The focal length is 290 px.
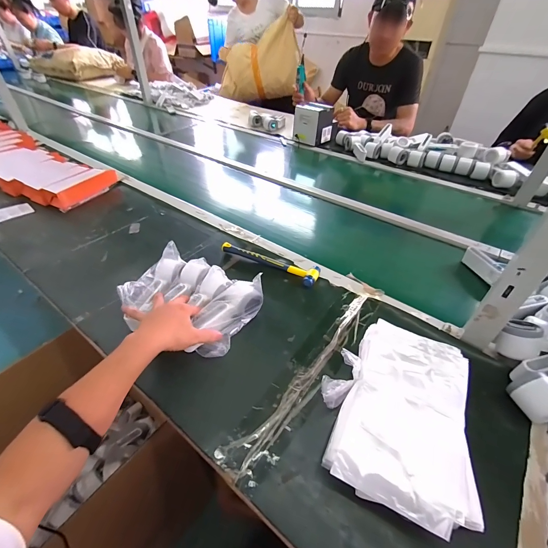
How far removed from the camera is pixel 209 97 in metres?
1.84

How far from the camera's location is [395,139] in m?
1.21

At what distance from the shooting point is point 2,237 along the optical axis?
782 millimetres

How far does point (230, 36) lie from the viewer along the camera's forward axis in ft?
6.86

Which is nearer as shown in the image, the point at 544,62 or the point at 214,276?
the point at 214,276

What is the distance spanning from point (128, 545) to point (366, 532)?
58.7 cm

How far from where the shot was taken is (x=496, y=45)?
1712 millimetres

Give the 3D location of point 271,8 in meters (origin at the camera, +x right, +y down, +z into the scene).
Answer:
(-0.019, -1.769, 1.941)

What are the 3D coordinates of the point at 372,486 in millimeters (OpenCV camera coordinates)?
(115, 248, 340)

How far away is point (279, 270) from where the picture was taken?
66.1 cm

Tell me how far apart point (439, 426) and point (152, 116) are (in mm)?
2081

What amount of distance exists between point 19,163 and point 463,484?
139.5cm

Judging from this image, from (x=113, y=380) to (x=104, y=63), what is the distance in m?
2.68

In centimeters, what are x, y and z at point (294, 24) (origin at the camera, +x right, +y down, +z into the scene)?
(13.1, -158.1, 184.6)

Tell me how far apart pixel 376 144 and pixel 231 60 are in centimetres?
132.3

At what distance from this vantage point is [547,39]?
1486 millimetres

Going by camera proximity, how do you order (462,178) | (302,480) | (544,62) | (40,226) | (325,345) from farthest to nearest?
(544,62) → (462,178) → (40,226) → (325,345) → (302,480)

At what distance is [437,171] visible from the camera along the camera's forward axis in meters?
1.09

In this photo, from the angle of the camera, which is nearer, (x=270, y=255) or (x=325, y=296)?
(x=325, y=296)

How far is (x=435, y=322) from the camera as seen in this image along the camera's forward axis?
22.44 inches

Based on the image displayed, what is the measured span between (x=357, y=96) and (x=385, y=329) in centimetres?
148.7

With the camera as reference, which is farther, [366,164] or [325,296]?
[366,164]

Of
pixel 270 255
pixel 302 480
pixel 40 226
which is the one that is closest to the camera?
pixel 302 480
